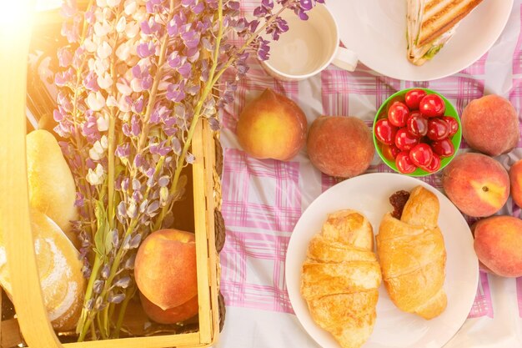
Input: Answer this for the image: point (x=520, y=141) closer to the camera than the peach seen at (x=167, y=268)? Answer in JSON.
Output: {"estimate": false}
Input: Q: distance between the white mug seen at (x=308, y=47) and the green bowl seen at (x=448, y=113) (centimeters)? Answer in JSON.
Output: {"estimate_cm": 16.9}
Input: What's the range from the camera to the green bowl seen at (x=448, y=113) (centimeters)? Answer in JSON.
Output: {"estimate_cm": 82.7}
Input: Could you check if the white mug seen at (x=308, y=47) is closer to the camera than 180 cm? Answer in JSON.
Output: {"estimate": true}
